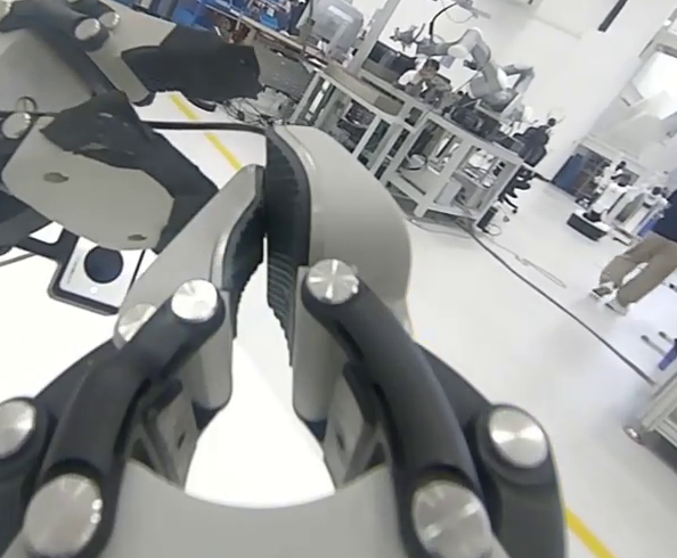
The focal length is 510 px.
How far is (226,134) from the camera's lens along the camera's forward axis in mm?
3355

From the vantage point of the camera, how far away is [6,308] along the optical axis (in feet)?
1.518

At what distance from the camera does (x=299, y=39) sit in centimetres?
397.0

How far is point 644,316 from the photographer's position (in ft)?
17.855

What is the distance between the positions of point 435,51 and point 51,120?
13.548 ft

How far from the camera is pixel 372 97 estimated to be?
3787mm

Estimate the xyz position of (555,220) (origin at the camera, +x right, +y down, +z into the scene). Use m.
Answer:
(2.650, -0.829, 6.800)

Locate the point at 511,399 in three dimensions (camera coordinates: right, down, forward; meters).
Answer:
(0.755, 0.495, 2.655)

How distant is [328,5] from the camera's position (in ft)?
12.820

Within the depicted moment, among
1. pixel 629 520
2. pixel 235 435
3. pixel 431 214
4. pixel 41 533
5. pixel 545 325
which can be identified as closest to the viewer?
pixel 41 533

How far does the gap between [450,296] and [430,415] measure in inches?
127.59

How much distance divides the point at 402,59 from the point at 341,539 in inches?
173.85

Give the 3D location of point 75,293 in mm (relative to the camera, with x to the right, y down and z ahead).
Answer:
(-122, 6, 226)

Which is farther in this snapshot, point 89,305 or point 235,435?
point 235,435

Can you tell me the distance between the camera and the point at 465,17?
165.79 inches

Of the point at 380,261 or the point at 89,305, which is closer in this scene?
the point at 380,261

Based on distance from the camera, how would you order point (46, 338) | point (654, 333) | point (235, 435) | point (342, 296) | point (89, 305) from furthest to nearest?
point (654, 333) → point (235, 435) → point (46, 338) → point (89, 305) → point (342, 296)

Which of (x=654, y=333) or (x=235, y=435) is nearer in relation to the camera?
(x=235, y=435)

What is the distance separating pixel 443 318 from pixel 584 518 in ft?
3.297

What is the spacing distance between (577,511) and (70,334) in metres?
2.161

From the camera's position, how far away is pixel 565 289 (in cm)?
485.6

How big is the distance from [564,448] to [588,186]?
18.203 feet

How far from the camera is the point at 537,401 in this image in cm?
279.9
